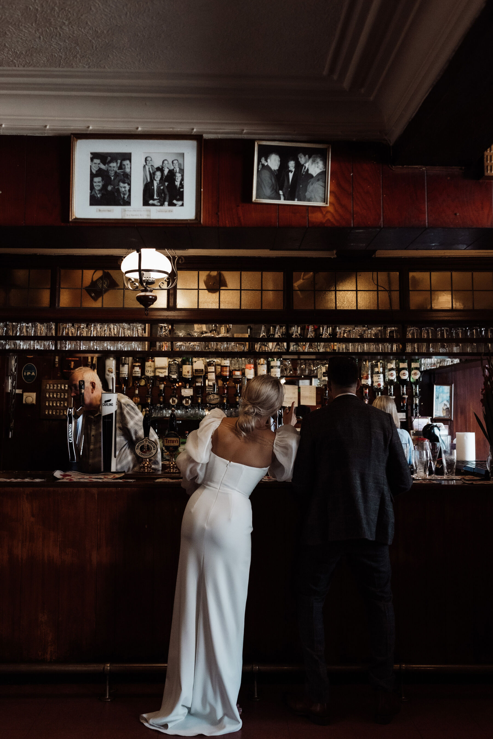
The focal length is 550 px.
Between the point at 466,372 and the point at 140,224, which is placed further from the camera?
the point at 466,372

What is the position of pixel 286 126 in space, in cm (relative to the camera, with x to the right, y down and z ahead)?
(22, -134, 303)

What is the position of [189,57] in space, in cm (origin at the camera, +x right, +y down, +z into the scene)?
(-28, -152, 268)

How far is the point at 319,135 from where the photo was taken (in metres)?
3.08

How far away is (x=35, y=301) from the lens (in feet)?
18.9

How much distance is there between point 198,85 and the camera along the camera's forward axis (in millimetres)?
2867

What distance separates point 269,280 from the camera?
19.2ft

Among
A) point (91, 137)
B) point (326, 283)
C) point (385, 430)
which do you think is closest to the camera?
point (385, 430)

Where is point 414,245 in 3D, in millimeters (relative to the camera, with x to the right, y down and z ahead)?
(1066, -785, 3482)

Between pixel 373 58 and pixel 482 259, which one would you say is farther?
pixel 482 259

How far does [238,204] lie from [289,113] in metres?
0.55

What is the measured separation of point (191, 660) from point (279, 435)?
1086 mm

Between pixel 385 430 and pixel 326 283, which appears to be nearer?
pixel 385 430

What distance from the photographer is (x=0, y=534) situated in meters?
2.99

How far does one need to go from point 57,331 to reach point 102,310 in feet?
1.73

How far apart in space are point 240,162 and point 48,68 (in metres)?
1.08

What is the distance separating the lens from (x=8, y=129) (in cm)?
308

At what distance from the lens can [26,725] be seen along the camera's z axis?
8.21ft

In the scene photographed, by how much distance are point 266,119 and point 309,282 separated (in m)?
2.93

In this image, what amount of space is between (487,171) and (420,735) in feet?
9.38

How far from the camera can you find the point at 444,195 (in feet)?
10.2

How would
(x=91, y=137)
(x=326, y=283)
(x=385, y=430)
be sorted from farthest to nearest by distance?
(x=326, y=283) → (x=91, y=137) → (x=385, y=430)

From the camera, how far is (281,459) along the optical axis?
105 inches
